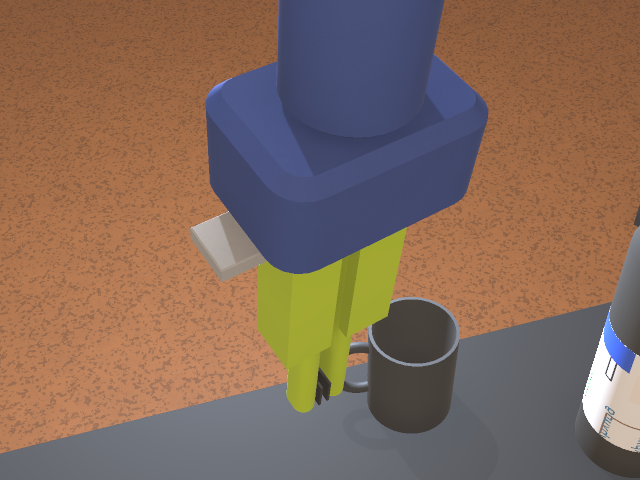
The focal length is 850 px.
| camera depth of the mug at (x=410, y=385) (m) | 0.7 |
| lens-to-surface at (x=197, y=201) distance (m) | 2.0 |
| the surface at (x=364, y=336) depth (m) | 1.7 |
